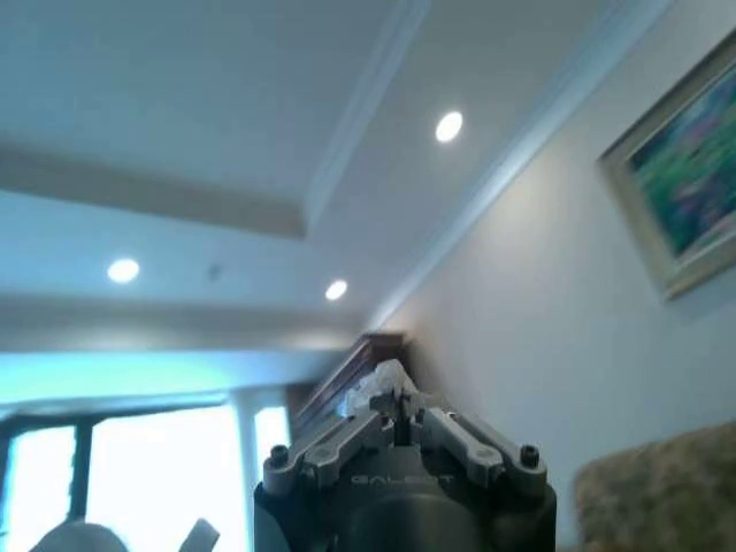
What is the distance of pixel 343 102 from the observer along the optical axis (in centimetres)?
206.9

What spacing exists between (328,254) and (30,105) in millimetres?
1732

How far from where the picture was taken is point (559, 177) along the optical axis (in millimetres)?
2168

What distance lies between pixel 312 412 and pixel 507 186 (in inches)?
100.96

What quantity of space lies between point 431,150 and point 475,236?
62.2cm

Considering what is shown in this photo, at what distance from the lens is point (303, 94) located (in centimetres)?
196.0

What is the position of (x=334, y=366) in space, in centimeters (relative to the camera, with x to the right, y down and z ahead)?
(-39.7, 67.1, 395.5)

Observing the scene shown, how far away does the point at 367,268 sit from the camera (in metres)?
3.123

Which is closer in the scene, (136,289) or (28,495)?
(136,289)

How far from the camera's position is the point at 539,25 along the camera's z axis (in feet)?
6.188

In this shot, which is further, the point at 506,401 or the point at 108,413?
the point at 108,413

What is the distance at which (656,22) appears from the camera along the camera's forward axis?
180.7 cm

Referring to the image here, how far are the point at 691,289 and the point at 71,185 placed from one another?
9.729 feet

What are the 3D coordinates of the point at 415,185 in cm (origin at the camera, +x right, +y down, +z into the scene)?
(29.9, -48.7, 253.6)

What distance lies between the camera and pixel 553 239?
217.3cm

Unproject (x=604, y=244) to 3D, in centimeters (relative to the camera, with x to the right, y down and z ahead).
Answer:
(121.7, -14.5, 194.3)

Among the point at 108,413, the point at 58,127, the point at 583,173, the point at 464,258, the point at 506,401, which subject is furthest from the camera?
the point at 108,413

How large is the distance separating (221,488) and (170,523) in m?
0.496

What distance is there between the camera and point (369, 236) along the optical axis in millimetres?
2809

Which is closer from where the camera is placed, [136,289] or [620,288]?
[620,288]

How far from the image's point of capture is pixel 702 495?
1330 millimetres

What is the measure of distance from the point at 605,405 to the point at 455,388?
3.370ft

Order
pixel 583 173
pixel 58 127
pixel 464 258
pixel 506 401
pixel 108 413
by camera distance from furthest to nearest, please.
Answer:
pixel 108 413 > pixel 464 258 > pixel 506 401 > pixel 583 173 > pixel 58 127
